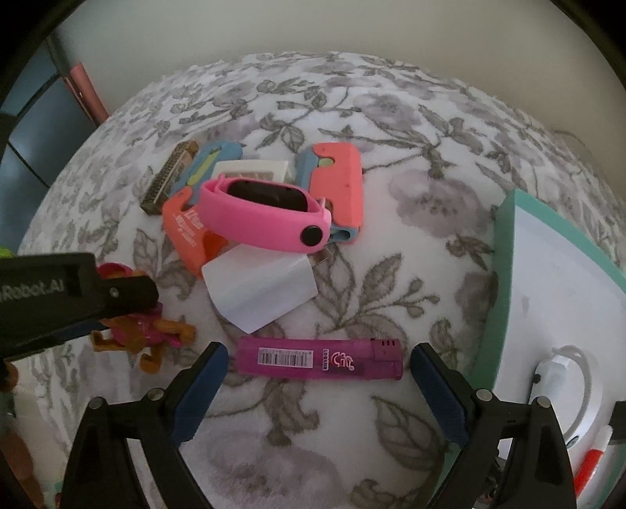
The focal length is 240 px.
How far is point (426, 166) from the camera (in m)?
0.15
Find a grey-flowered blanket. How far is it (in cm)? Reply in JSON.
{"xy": [410, 203], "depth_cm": 14.3}
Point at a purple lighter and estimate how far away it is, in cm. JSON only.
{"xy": [319, 359], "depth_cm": 9.8}
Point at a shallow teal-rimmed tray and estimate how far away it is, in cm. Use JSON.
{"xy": [504, 273], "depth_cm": 9.7}
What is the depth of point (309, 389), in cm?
10.9
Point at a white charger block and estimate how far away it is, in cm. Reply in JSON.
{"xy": [259, 289], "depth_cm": 9.2}
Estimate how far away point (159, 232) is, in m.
0.15
